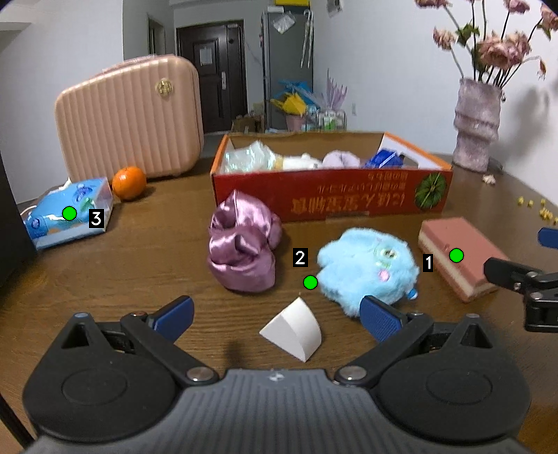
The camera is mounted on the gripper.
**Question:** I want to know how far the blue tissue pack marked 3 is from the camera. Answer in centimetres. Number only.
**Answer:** 27.7

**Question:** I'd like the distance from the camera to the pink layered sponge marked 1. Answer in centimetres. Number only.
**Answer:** 20.3

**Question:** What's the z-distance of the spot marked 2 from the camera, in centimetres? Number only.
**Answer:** 23.3

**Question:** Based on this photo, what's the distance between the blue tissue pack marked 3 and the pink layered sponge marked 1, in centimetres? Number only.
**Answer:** 46.6

